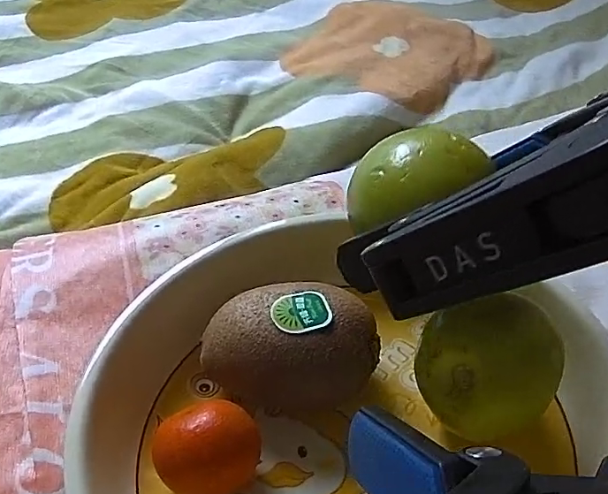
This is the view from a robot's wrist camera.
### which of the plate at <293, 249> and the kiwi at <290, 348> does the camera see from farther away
plate

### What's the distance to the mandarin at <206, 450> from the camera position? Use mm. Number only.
198

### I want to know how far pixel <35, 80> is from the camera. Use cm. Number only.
79.7

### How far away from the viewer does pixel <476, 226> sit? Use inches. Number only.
5.3

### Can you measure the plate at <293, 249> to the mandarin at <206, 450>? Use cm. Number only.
10.0

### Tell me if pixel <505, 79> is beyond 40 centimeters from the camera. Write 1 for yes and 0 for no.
1

